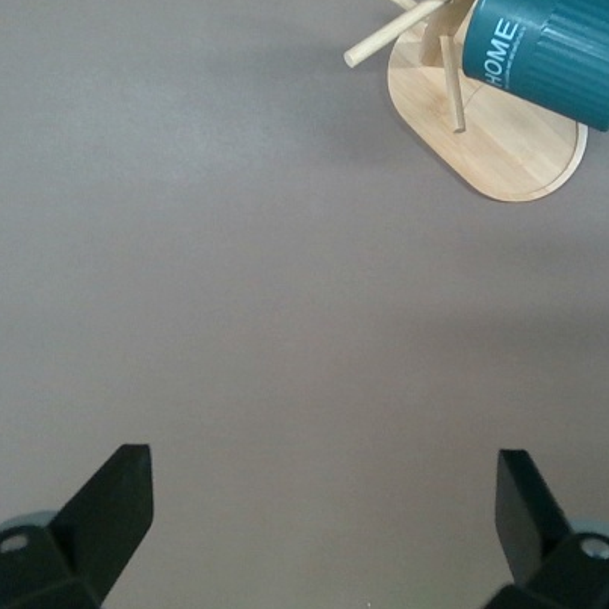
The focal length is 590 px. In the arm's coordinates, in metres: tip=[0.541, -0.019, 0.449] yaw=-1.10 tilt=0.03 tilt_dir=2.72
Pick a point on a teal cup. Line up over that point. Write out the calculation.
Teal cup: pixel (567, 40)
Going straight down, the gripper lands at: (364, 274)
Gap right in the image: about 0.123 m
Gap up in the image: about 0.165 m
Image right, in the arm's axes = (cos(yaw), sin(yaw)) = (cos(-1.10), sin(-1.10)) = (0.454, -0.891)
Image up, in the arm's axes = (-sin(yaw), cos(yaw)) = (0.891, 0.454)
Move = gap right * image right + gap up * image up = 0.123 * (0.454, -0.891) + 0.165 * (0.891, 0.454) = (0.203, -0.035) m
Goal = tip + move = (0.541, -0.019) + (0.203, -0.035) = (0.744, -0.054) m
Length of the move = sqrt(0.203^2 + (-0.035)^2) = 0.206 m
Already lined up (within 0.02 m)? 0.206 >= 0.02, so no
